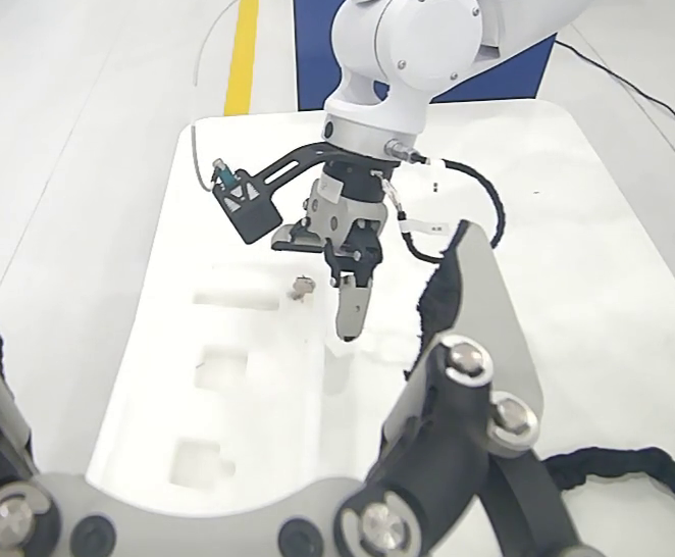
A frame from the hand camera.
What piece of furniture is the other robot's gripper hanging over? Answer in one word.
Table
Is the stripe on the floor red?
No, it's yellow.
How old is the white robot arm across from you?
Can't tell from a photo.
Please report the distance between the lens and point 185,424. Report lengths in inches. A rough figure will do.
18
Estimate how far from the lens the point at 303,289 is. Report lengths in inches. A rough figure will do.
22
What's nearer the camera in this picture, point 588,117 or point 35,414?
point 35,414
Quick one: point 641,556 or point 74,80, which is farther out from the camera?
point 74,80
